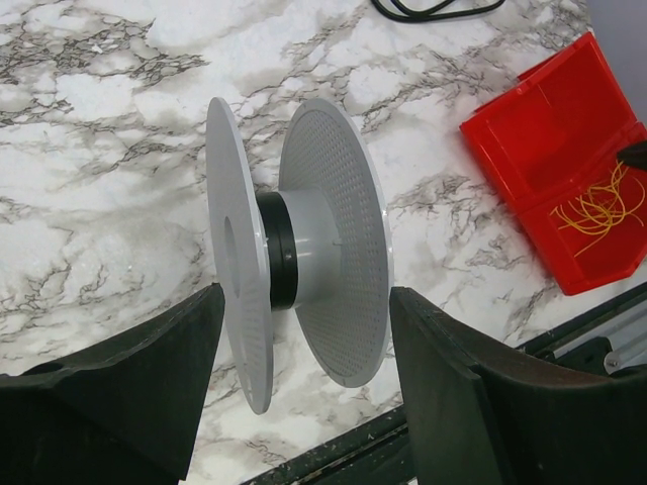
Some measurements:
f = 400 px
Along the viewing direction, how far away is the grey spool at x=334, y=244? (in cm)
24.4 centimeters
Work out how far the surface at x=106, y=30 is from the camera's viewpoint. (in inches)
13.5 inches
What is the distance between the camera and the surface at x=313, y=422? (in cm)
37.6 centimeters
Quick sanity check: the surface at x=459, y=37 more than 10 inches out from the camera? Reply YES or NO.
YES
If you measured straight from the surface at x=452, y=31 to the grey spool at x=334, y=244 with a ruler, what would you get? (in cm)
37.8 centimeters
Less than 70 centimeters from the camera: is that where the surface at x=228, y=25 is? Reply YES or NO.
YES
